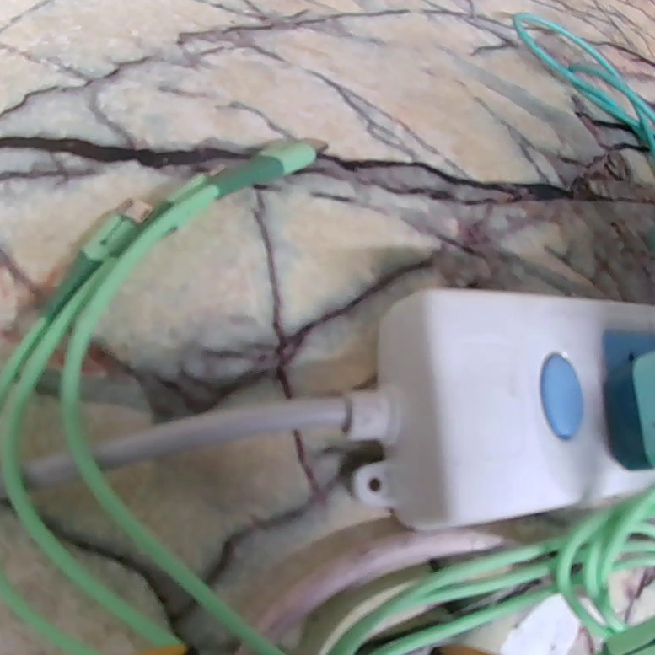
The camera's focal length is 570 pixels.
If a rail moved the gripper sideways until it reached the white power strip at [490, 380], would it carry the gripper left or right in the camera image?
Answer: right
If the robot was trying to centre the white power strip, did its aim overshoot to the right?
Answer: no
To centre the blue oval button at [561, 395] by trimming the frame, which side should I trim, left or right?
Answer: left
